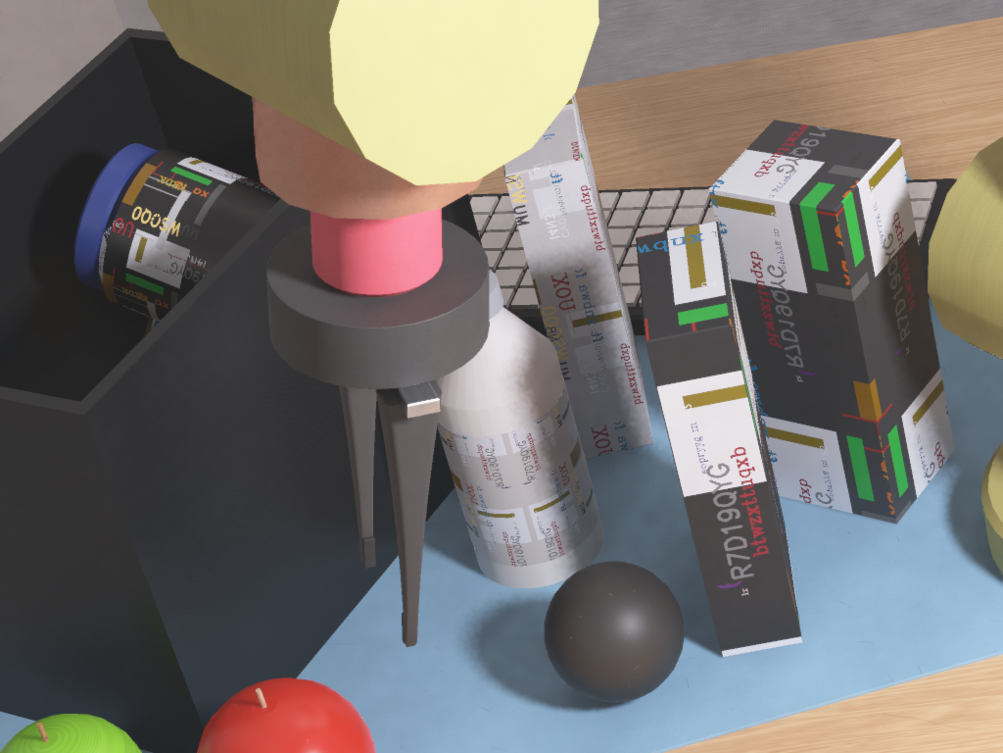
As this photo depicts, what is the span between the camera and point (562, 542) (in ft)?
4.995

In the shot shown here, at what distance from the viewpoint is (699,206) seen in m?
1.755

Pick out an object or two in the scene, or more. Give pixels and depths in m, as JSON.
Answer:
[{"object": "box", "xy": [835, 317], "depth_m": 1.445}]

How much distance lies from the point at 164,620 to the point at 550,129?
1.053ft

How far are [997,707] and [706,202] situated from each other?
1.498 ft

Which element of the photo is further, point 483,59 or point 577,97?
point 577,97

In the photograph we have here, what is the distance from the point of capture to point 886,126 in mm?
1813

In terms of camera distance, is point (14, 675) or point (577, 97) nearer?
point (14, 675)

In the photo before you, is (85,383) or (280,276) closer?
(280,276)

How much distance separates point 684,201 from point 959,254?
1.307ft

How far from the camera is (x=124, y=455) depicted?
1.381 m

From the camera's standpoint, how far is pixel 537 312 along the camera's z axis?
67.29 inches

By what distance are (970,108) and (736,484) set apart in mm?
491

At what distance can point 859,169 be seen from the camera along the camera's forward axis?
1.425 meters

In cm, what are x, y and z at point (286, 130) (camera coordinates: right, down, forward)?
(-7.3, -8.4, 103.4)

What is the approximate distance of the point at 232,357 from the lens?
143.8 cm

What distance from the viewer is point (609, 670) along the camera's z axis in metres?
1.412

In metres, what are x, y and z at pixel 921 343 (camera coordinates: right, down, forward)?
(0.207, -0.016, 1.495)
